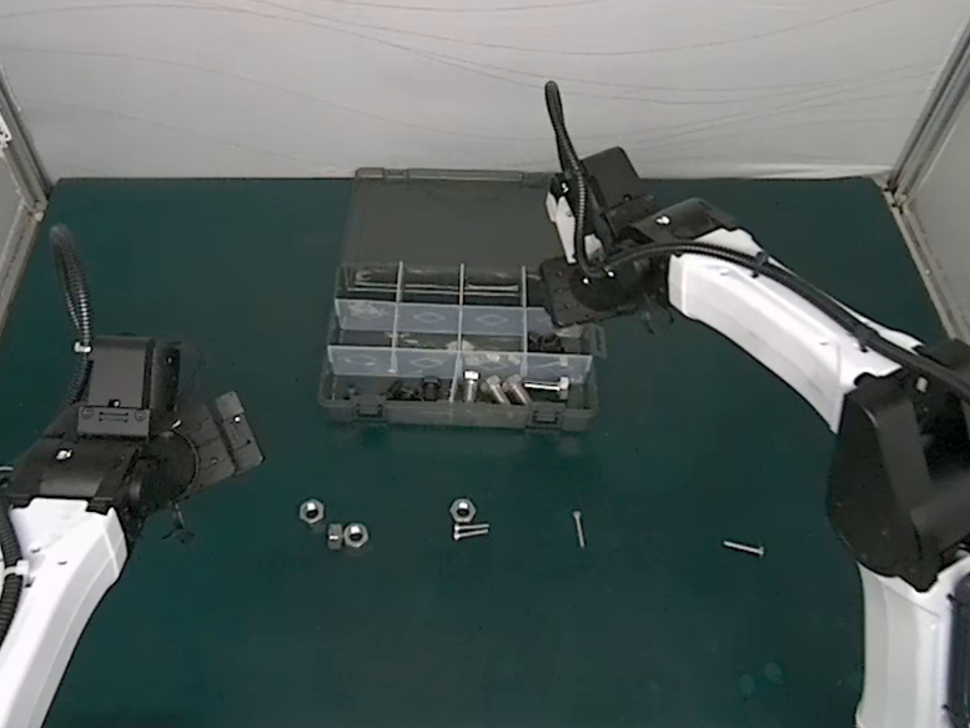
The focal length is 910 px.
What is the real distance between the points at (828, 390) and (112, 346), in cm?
47.6
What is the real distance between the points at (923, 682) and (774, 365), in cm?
22.6
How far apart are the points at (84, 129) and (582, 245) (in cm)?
74.8
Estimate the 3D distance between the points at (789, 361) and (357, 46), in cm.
69.1
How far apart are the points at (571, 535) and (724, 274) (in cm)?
38.6
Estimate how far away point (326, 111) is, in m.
1.194
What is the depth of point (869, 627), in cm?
62.5
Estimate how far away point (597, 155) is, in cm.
77.8
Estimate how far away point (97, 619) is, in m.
0.538
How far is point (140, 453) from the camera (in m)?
0.585
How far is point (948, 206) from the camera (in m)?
1.224
